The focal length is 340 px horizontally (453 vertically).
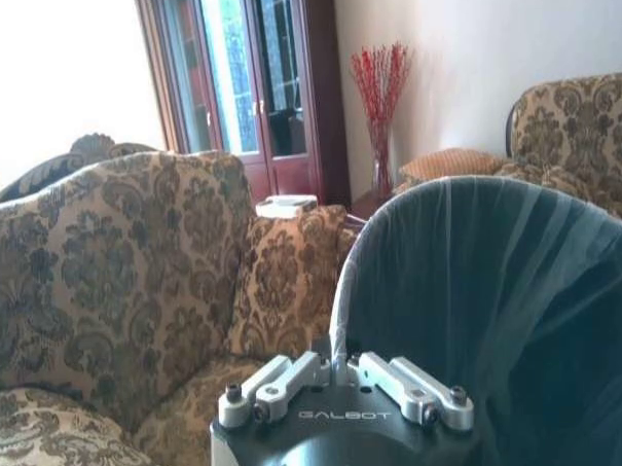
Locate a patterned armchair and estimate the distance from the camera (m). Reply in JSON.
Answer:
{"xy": [118, 264], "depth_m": 0.989}

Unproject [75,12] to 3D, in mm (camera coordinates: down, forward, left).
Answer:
(-1239, 2542, 1768)

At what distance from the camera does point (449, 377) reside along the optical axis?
0.25 meters

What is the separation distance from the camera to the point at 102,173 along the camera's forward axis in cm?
103.0

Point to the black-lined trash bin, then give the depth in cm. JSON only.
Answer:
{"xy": [498, 296], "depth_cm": 24.8}

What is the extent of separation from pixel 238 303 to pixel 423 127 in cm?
169.1

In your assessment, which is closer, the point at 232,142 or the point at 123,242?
the point at 123,242

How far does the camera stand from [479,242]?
24.4cm

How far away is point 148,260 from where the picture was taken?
1.06 meters

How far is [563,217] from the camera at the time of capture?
0.747 ft

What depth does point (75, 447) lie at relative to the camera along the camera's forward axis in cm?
60.1

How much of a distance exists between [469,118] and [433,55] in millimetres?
394

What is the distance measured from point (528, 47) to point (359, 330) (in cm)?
225.3

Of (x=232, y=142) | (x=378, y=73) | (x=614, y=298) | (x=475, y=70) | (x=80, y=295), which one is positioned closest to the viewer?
(x=614, y=298)

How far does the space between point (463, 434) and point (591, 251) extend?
18.3 centimetres

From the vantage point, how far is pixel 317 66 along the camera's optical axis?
2283 mm

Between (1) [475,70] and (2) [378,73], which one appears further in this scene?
(2) [378,73]

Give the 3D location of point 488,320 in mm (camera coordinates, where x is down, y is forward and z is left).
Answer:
(50, 251, -135)

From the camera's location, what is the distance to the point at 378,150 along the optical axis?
2.29 metres
